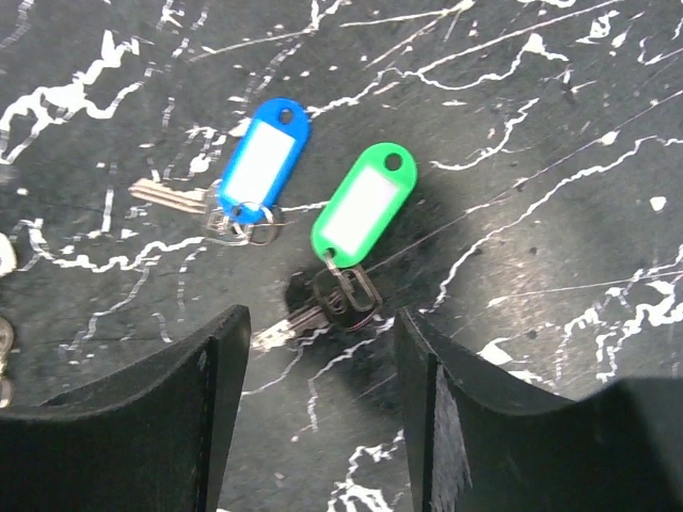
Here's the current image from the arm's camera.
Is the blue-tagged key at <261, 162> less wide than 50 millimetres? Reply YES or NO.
YES
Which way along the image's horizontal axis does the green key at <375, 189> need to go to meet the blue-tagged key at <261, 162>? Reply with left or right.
left
